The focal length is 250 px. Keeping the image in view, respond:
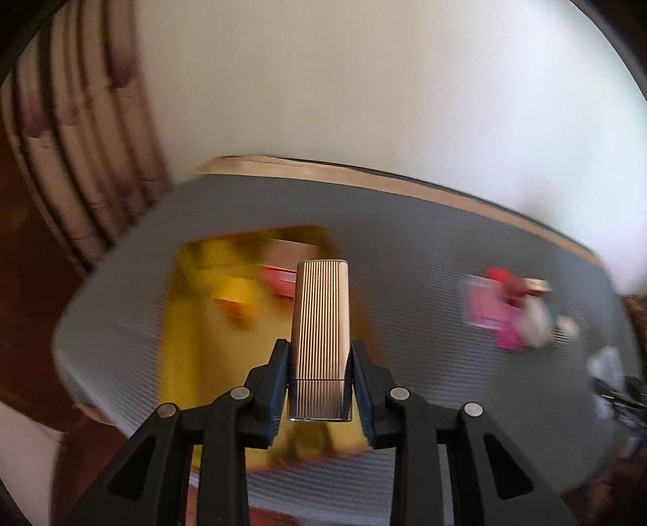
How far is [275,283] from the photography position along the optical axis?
26.6 centimetres

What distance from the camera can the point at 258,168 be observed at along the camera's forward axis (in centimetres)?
49.9

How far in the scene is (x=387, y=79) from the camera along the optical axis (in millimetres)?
367

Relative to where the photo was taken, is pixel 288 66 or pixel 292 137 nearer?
pixel 288 66

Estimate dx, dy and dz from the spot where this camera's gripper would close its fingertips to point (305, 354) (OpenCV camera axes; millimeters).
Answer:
(-6, -1, -23)

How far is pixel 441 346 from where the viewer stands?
246mm

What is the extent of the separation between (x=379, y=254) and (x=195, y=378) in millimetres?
275

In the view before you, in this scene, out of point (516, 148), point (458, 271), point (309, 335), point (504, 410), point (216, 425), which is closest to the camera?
point (216, 425)

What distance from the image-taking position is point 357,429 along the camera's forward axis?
0.622ft

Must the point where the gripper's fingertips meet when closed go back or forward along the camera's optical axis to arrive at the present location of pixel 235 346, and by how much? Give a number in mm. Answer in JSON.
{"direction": "forward", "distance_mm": 112}

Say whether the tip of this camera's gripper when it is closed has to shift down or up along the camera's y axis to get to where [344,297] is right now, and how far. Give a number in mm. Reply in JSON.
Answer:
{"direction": "up", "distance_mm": 25}

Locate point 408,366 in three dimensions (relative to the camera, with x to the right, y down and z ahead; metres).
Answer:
(0.090, 0.090, 0.233)

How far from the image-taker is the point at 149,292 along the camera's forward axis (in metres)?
0.280

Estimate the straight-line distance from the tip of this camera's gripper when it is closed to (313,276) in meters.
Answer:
0.036

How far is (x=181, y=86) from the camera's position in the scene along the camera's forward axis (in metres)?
0.434

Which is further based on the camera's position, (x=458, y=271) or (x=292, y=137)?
(x=292, y=137)

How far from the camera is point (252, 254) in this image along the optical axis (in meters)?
0.294

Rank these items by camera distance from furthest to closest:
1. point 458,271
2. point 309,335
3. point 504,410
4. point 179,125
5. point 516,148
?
point 179,125, point 516,148, point 458,271, point 504,410, point 309,335

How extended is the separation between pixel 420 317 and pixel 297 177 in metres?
0.359

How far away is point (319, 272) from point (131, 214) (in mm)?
780

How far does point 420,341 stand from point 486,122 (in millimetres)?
476

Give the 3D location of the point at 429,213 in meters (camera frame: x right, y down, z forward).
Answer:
(0.197, -0.118, 0.410)

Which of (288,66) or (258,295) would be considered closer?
(258,295)

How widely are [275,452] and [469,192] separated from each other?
62.1 cm

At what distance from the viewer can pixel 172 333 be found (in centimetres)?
20.7

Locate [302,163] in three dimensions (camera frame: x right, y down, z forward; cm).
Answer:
(-4.1, -25.7, 51.7)

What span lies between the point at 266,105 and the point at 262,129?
6.6 cm
